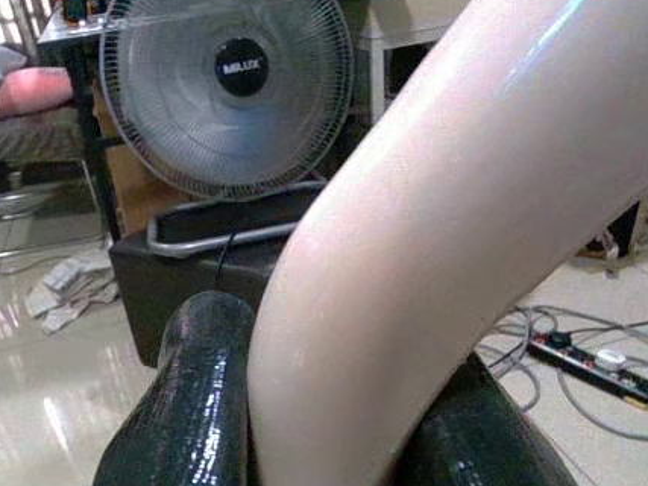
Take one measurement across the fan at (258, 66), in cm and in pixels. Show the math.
True span ~ 42.2 cm
Edges: (100, 66), (351, 66)
Span in the image = 351 - 100 = 251 px
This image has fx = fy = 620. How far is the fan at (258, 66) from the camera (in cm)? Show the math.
Distance = focal length * true span / span in the image = 620 * 42.2 / 251 = 104.2 cm
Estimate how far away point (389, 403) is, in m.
0.06
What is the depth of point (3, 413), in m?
1.23
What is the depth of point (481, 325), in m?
0.06
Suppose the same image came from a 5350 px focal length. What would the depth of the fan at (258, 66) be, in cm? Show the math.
Distance = focal length * true span / span in the image = 5350 * 42.2 / 251 = 899.5 cm
